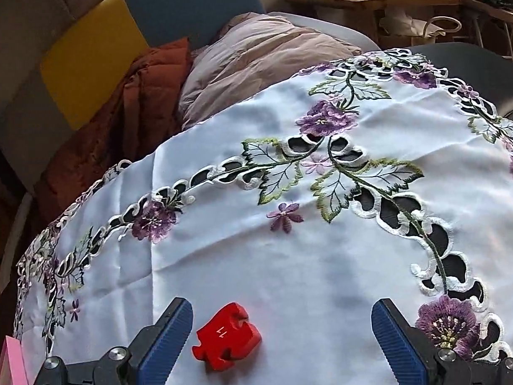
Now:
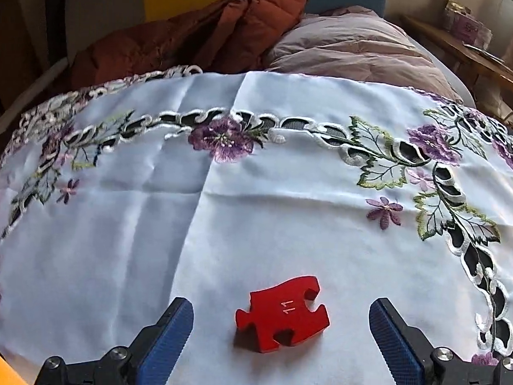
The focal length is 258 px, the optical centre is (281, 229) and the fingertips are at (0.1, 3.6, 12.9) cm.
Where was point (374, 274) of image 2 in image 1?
[289, 276]
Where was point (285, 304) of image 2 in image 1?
[219, 331]
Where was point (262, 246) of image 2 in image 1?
[201, 295]
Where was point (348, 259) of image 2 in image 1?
[266, 273]
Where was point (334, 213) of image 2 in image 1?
[244, 240]
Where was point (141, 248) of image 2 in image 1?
[131, 329]
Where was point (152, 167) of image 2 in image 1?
[118, 267]
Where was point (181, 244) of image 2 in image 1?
[152, 317]
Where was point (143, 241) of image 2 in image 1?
[131, 325]
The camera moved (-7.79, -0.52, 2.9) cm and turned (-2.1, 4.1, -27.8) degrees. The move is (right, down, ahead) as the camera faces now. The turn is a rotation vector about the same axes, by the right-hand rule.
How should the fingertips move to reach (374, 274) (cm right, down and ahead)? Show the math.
Match in image 1: (289, 276)
Lens distortion: small
With the camera's turn undone = (289, 276) rotated by (2.1, -4.1, 27.8) degrees = (251, 261)
Shift in x = 251 − 374 = -123 px
Pixels from centre = 251 − 281 = -30 px
Depth = (focal length × move right − pixels from centre × move ahead) ÷ shift = (258 × (-7.79) − (-30) × 2.9) ÷ (-123) = (-2009.82 − (-87)) ÷ (-123) = -1922.82 ÷ (-123) = 15.6 cm
Right of the camera ≈ 5.9 cm
Down from the camera ≈ 2.9 cm
Offset = (right, down, depth) − fingertips = (5.9, 2.9, 15.6) − (0.1, 3.6, 12.9) = (5.8, -0.7, 2.7) cm
If I closed now, would that point be between the fingertips? no
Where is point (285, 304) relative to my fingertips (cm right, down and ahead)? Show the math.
Match in image 1: (219, 331)
Lens distortion: too large to triangulate
Depth ≈ 12.5 cm
Right of the camera ≈ 0.2 cm
Down from the camera ≈ 3.8 cm
Offset = (right, down, depth) − fingertips = (0.2, 3.8, 12.5) − (0.1, 3.6, 12.9) = (0.1, 0.2, -0.4) cm
If I closed now, would that point be between the fingertips? yes
